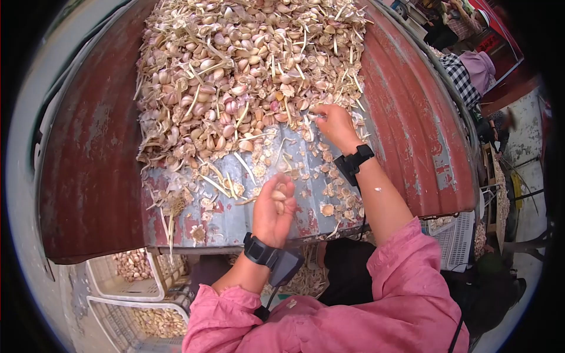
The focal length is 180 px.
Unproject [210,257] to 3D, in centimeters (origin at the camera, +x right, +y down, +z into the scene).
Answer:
(-15.2, 17.2, 33.5)

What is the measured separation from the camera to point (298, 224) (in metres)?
0.36

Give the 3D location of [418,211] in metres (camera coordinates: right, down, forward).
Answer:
(0.288, 0.074, 0.299)

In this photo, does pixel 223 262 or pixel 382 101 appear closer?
pixel 223 262

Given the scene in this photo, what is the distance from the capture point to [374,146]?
0.44m

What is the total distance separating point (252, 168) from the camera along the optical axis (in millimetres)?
379

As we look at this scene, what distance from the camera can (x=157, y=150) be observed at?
0.33 metres

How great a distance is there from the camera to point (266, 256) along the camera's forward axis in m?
0.26

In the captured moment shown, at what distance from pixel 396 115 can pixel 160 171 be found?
1.827 ft

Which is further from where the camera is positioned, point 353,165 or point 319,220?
point 319,220

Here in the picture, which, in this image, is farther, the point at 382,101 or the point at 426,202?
the point at 382,101

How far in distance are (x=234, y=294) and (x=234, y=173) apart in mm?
235

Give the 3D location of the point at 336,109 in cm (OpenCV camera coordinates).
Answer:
(10.5, -13.1, 32.5)

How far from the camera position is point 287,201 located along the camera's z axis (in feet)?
0.98

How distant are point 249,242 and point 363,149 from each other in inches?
9.59

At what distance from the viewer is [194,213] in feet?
1.09

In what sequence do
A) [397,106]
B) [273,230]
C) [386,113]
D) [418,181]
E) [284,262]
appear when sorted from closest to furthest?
[284,262] → [273,230] → [418,181] → [397,106] → [386,113]

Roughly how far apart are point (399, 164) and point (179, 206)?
0.49 metres

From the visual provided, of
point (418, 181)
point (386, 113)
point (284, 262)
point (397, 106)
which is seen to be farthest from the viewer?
point (386, 113)

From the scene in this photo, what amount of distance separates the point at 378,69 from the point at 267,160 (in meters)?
0.39

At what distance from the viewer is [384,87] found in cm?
37.0

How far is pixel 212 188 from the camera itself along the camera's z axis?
0.35m

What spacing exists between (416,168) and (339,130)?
0.20 m
